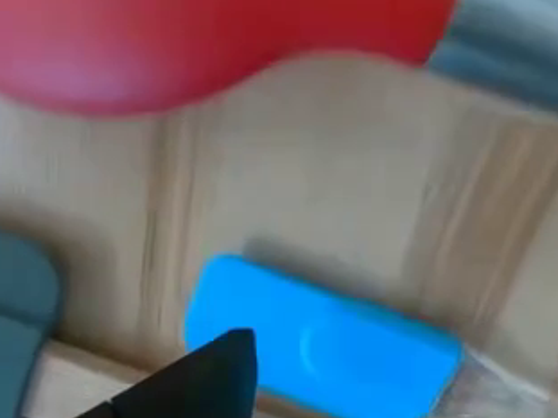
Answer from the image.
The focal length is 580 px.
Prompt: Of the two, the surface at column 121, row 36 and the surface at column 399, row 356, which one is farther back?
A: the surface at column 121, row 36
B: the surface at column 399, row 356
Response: B: the surface at column 399, row 356

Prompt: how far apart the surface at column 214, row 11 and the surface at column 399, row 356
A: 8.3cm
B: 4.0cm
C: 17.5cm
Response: A: 8.3cm

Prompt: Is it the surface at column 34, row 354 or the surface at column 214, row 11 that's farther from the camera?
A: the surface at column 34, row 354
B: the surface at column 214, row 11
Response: A: the surface at column 34, row 354

